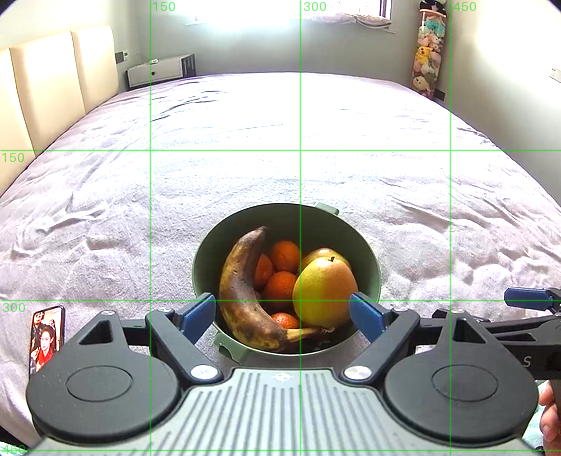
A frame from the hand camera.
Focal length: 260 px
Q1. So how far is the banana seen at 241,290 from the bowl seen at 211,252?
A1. About 64 millimetres.

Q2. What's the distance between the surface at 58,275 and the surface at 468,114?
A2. About 2606 millimetres.

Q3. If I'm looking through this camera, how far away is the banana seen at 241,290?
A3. About 252 millimetres.

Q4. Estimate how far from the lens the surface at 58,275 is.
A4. About 315 millimetres.

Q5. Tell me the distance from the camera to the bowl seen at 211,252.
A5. About 288 millimetres.

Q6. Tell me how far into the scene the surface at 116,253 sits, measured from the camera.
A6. About 357 millimetres.

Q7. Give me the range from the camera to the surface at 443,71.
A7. About 1782 millimetres.

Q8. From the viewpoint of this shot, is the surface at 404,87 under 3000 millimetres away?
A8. Yes.

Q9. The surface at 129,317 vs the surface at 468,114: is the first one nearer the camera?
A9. Yes.

